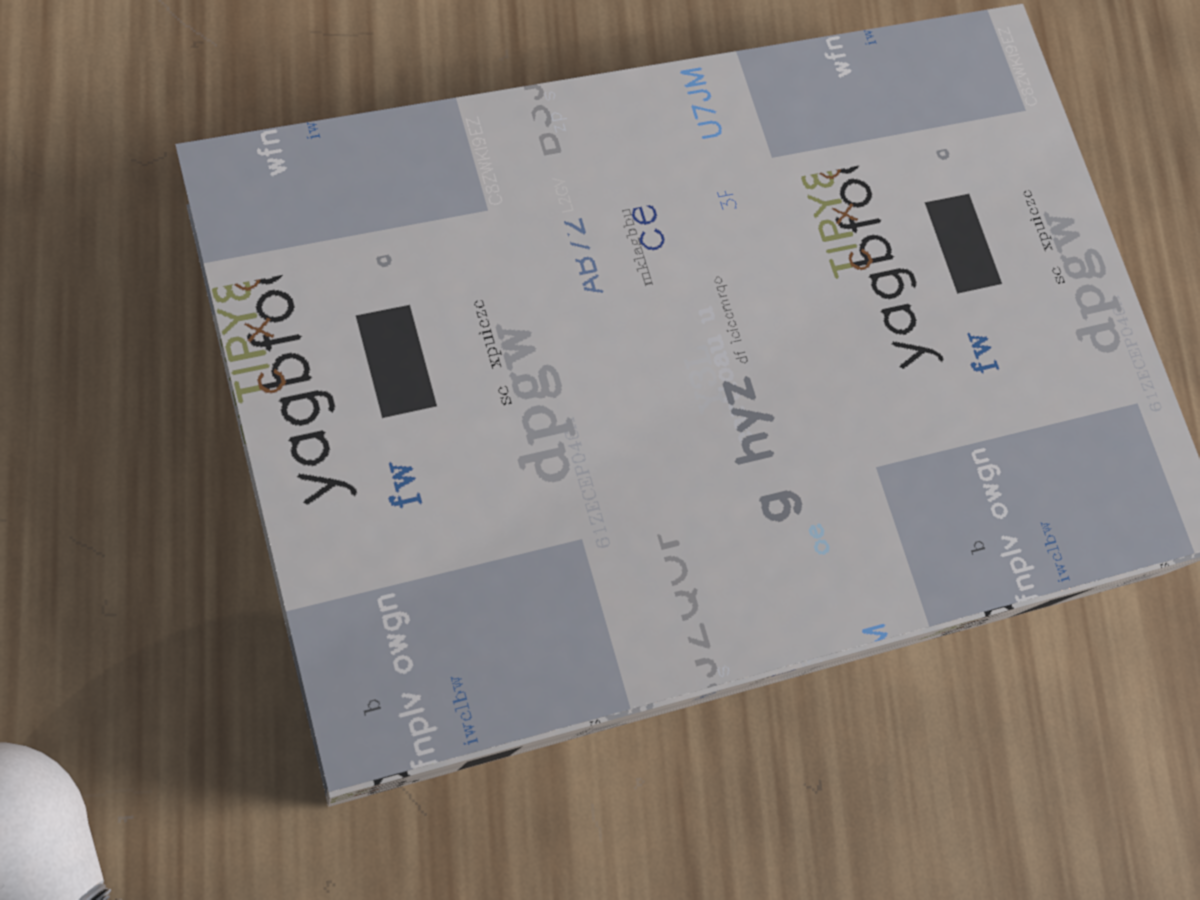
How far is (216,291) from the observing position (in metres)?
0.308

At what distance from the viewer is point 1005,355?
1.104 feet

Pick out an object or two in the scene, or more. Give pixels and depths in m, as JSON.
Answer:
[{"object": "book", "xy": [678, 384], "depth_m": 0.320}]

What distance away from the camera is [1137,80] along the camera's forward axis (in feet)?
1.316

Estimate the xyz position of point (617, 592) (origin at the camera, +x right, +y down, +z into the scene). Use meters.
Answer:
(0.004, 0.029, 0.305)

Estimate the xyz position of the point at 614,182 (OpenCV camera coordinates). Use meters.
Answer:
(0.003, -0.058, 0.331)

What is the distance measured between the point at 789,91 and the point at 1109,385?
98 millimetres

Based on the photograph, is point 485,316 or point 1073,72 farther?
point 1073,72

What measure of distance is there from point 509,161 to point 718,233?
4.8 cm

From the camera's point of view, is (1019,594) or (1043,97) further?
(1043,97)

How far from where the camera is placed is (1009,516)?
32.6 centimetres

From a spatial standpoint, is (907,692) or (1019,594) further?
(907,692)

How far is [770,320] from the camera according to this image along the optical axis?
0.329 m

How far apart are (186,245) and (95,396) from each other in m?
0.040

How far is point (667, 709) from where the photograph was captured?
1.046 ft

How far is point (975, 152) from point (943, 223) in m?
0.021

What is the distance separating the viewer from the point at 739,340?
1.069 ft

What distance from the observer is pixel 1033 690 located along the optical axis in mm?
347
